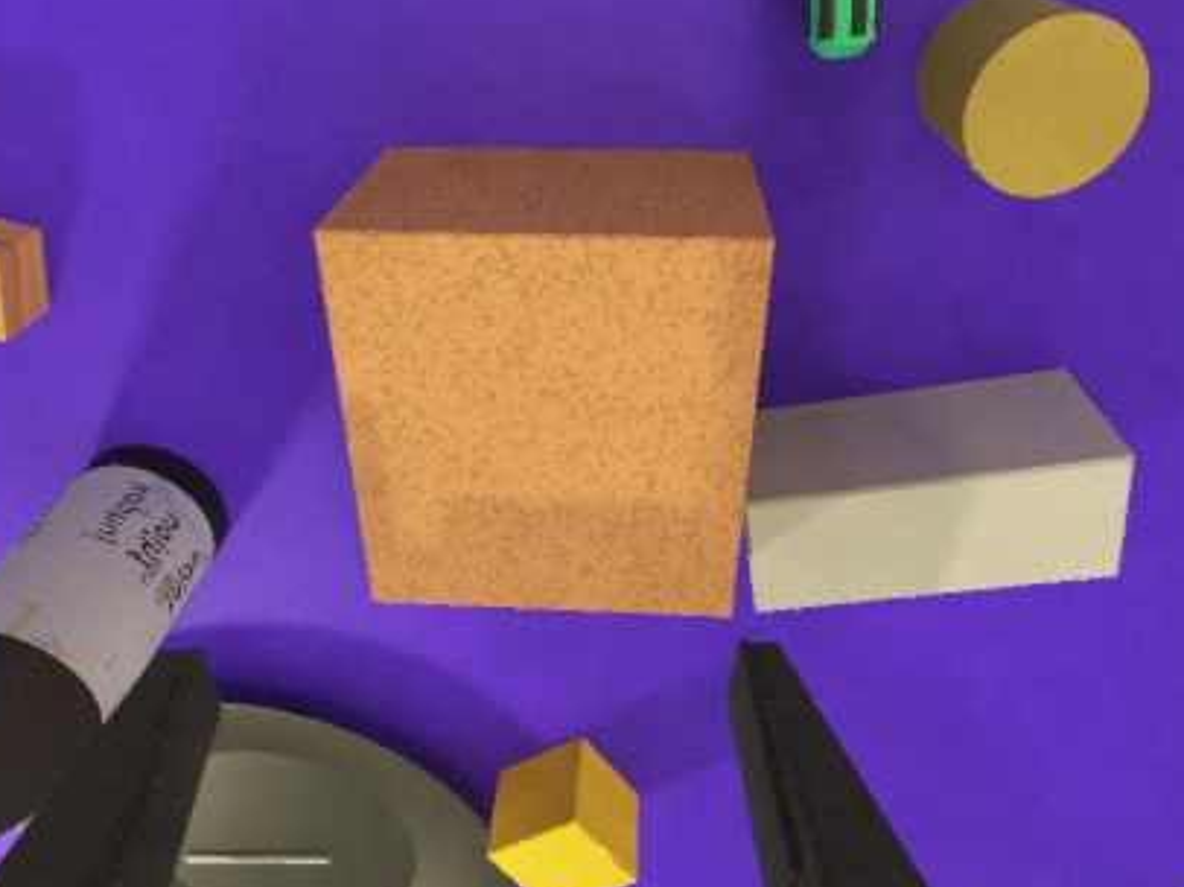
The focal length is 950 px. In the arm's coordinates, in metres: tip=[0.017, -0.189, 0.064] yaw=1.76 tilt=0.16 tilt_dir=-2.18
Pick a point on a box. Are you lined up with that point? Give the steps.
Box: at (549, 372)
Spot straight below the gripper: (548, 340)
Error right in the image ≈ 0.000 m
Error up in the image ≈ -0.009 m
Image right, in the arm's axes = (cos(yaw), sin(yaw)) = (cos(1.76), sin(1.76)) = (-0.188, 0.982)
Image up, in the arm's axes = (-sin(yaw), cos(yaw)) = (-0.982, -0.188)
Move = error right × image right + error up × image up = 0.000 × (-0.188, 0.982) + (-0.009) × (-0.982, -0.188) = (0.009, 0.002) m
Goal = tip + move = (0.017, -0.189) + (0.009, 0.002) = (0.026, -0.187) m
Length of the move = √(0.009² + 0.002²) = 0.009 m
Lined up (within 0.02 m)? 0.009 < 0.02, so yes
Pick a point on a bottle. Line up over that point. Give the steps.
Bottle: at (10, 690)
Spot straight below the gripper: (548, 340)
Error right in the image ≈ -0.141 m
Error up in the image ≈ -0.092 m
Image right, in the arm's axes = (cos(yaw), sin(yaw)) = (cos(1.76), sin(1.76)) = (-0.188, 0.982)
Image up, in the arm's axes = (-sin(yaw), cos(yaw)) = (-0.982, -0.188)
Move = error right × image right + error up × image up = -0.141 × (-0.188, 0.982) + (-0.092) × (-0.982, -0.188) = (0.117, -0.121) m
Goal = tip + move = (0.017, -0.189) + (0.117, -0.121) = (0.134, -0.310) m
Length of the move = √(0.117² + (-0.121)²) = 0.168 m
Lined up before moving (within 0.02 m)? 0.168 ≥ 0.02, so no
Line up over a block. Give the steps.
Block: at (934, 491)
Spot straight below the gripper: (548, 340)
Error right in the image ≈ 0.108 m
Error up in the image ≈ -0.051 m
Image right, in the arm's axes = (cos(yaw), sin(yaw)) = (cos(1.76), sin(1.76)) = (-0.188, 0.982)
Image up, in the arm's axes = (-sin(yaw), cos(yaw)) = (-0.982, -0.188)
Move = error right × image right + error up × image up = 0.108 × (-0.188, 0.982) + (-0.051) × (-0.982, -0.188) = (0.030, 0.116) m
Goal = tip + move = (0.017, -0.189) + (0.030, 0.116) = (0.047, -0.073) m
Length of the move = √(0.030² + 0.116²) = 0.120 m
Lined up before moving (within 0.02 m)? 0.120 ≥ 0.02, so no
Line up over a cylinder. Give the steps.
Cylinder: at (1033, 88)
Spot straight below the gripper: (548, 340)
Error right in the image ≈ 0.107 m
Error up in the image ≈ 0.055 m
Image right, in the arm's axes = (cos(yaw), sin(yaw)) = (cos(1.76), sin(1.76)) = (-0.188, 0.982)
Image up, in the arm's axes = (-sin(yaw), cos(yaw)) = (-0.982, -0.188)
Move = error right × image right + error up × image up = 0.107 × (-0.188, 0.982) + 0.055 × (-0.982, -0.188) = (-0.074, 0.095) m
Goal = tip + move = (0.017, -0.189) + (-0.074, 0.095) = (-0.057, -0.094) m
Length of the move = √((-0.074)² + 0.095²) = 0.120 m
Lined up before moving (within 0.02 m)? 0.120 ≥ 0.02, so no
